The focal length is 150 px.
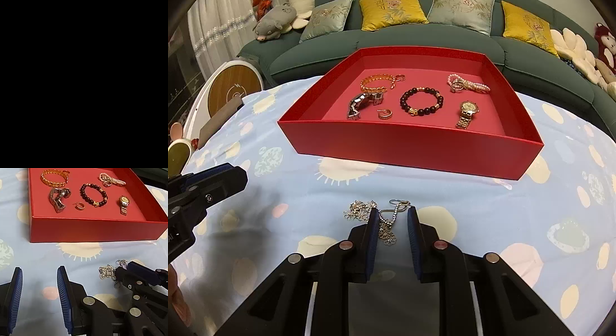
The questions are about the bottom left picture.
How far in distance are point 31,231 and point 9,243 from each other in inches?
1.55

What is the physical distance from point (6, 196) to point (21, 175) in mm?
78

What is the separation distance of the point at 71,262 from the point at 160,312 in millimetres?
125

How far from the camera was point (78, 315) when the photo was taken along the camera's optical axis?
7.8 cm

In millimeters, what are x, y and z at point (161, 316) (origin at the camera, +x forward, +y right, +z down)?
(117, 73, 57)

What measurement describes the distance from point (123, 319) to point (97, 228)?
0.455 ft

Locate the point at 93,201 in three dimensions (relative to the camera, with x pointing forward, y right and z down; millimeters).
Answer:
(277, 21, -92)

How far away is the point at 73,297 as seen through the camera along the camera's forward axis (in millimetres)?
89

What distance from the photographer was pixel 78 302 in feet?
0.285

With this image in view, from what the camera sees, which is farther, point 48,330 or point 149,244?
point 149,244

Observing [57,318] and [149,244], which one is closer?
[57,318]

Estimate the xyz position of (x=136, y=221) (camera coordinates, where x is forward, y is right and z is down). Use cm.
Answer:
(21.1, 7.7, -4.0)

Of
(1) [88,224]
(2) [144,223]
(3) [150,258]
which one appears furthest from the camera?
(3) [150,258]

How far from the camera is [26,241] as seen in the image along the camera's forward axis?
19.4 cm

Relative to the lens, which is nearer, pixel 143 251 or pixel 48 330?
pixel 48 330

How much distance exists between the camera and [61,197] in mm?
256

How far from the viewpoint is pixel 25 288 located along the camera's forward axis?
16.3 centimetres

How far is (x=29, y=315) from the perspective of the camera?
0.148 m

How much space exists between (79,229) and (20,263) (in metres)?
0.084

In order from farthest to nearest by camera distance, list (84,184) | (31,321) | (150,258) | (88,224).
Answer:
(84,184) > (150,258) > (88,224) > (31,321)

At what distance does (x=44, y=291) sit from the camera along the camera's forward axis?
0.556 ft

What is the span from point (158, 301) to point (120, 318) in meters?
0.075

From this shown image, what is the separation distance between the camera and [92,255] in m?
0.216
